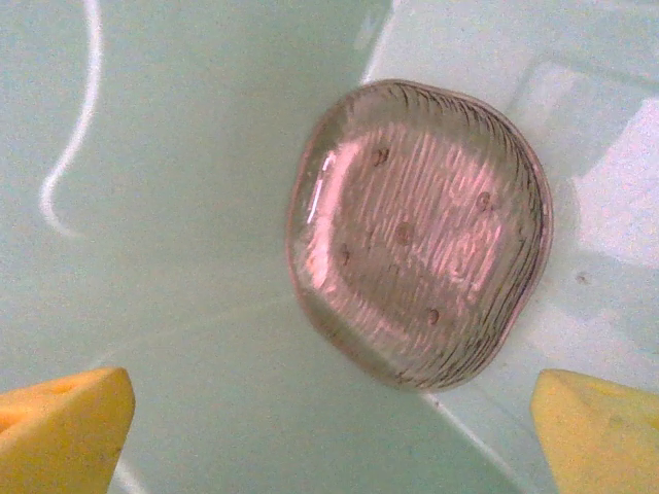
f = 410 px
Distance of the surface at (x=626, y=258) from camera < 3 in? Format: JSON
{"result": false}

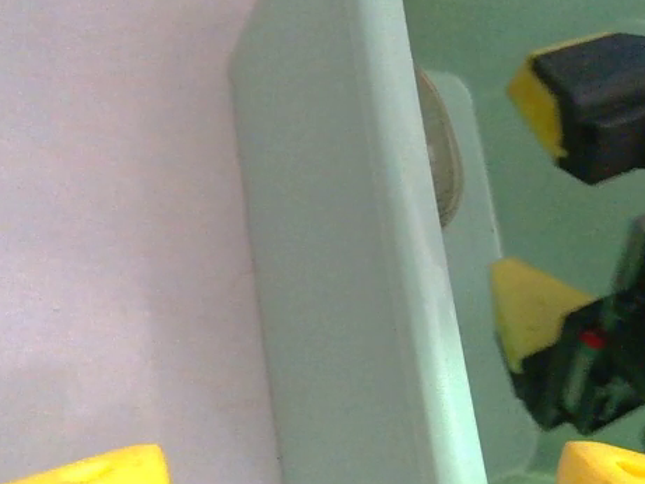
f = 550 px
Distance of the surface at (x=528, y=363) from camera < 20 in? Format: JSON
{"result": true}

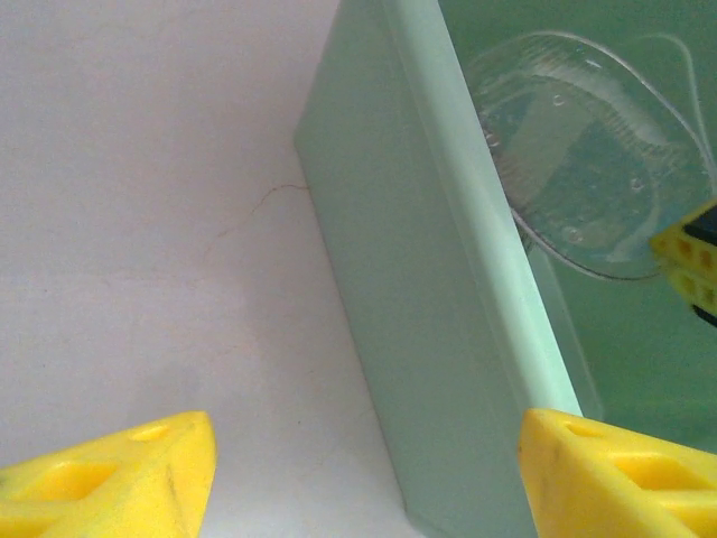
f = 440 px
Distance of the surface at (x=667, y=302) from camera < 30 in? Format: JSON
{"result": true}

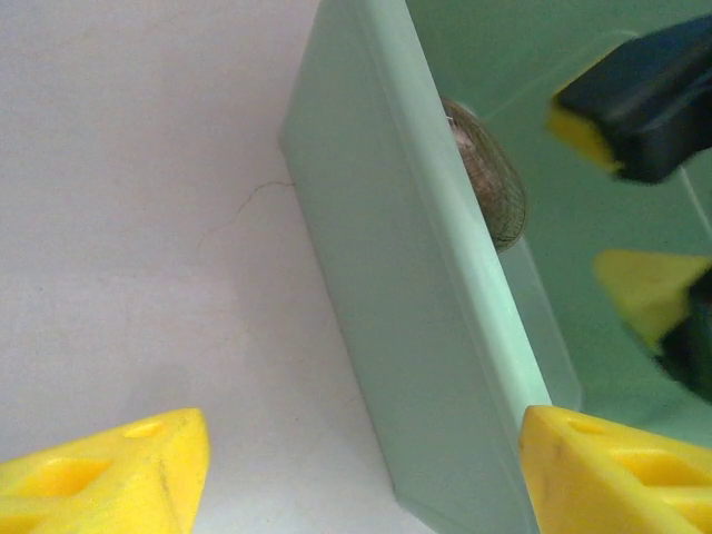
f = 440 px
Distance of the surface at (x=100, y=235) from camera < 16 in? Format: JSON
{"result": true}

